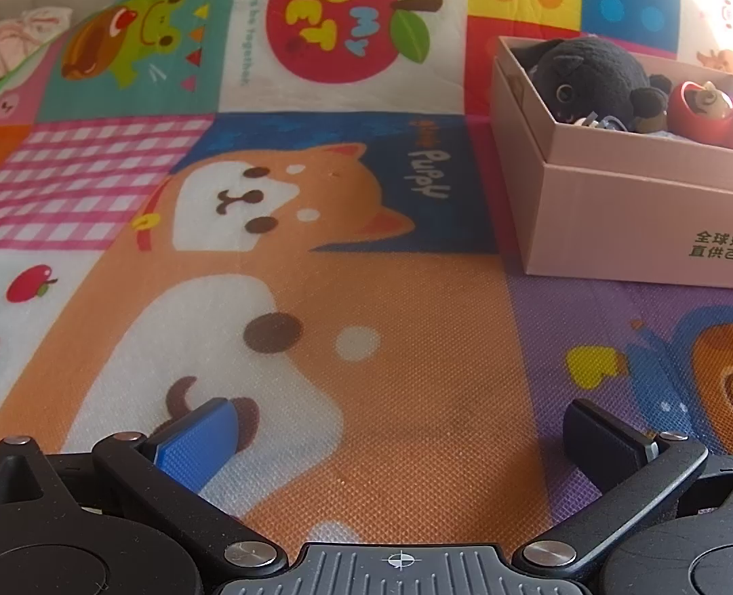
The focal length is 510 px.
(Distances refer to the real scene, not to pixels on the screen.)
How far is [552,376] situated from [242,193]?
19.7 cm

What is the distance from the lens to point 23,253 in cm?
24.4

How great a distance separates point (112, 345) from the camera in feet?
0.614

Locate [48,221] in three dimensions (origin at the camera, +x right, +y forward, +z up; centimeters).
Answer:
(-20.1, 27.2, 4.6)

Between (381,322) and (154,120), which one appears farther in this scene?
(154,120)

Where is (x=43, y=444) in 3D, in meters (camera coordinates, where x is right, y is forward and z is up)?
(-0.115, 0.148, -0.052)

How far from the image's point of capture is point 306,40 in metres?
0.375

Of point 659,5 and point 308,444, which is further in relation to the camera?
point 659,5

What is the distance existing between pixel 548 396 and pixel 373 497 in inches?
2.66

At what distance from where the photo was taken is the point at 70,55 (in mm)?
393

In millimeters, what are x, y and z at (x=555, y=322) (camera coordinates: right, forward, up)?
(73, 187, -10)

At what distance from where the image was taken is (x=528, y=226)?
0.206 meters

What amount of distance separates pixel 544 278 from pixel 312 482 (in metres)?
0.130

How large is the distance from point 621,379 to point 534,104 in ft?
0.394

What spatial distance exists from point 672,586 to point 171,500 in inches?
3.02

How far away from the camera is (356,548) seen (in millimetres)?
65

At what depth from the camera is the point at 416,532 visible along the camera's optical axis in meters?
0.127

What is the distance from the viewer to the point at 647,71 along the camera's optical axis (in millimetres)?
302

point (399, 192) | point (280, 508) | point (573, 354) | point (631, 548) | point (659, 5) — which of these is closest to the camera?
point (631, 548)

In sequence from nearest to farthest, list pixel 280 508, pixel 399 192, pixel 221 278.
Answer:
pixel 280 508
pixel 221 278
pixel 399 192

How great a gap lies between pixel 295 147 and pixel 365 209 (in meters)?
0.100

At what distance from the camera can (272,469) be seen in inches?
5.66

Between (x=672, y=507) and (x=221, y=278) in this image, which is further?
(x=221, y=278)
